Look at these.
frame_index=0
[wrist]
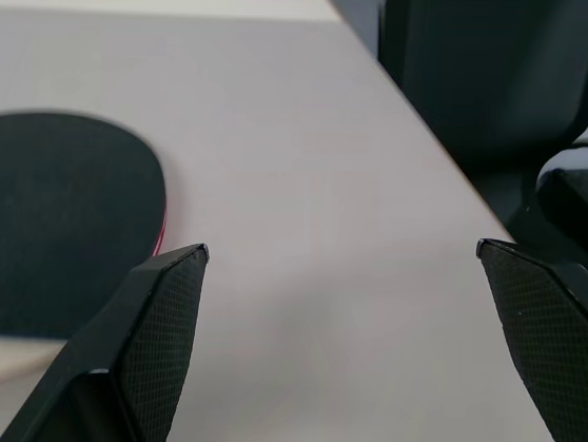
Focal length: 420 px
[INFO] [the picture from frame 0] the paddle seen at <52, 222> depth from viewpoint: 189 mm
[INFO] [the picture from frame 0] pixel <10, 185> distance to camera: 201 mm
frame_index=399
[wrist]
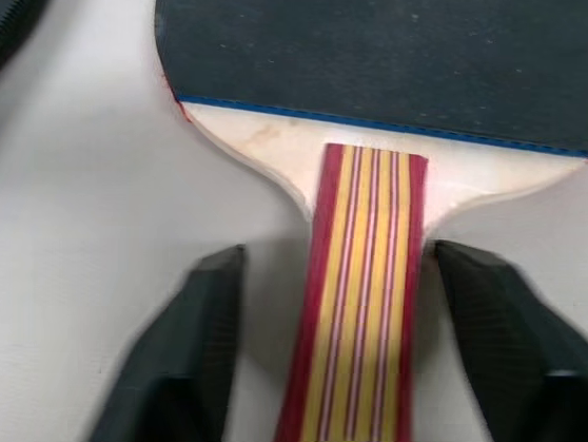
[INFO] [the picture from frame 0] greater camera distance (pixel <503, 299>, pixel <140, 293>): pixel <503, 299>
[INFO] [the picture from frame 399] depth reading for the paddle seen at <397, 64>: 116 mm
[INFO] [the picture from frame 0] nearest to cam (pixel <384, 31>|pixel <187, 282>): pixel <187, 282>
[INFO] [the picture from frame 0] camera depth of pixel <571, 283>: 72 mm
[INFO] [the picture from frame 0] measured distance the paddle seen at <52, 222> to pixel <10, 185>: 35 mm
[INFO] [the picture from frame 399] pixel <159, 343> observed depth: 66 mm
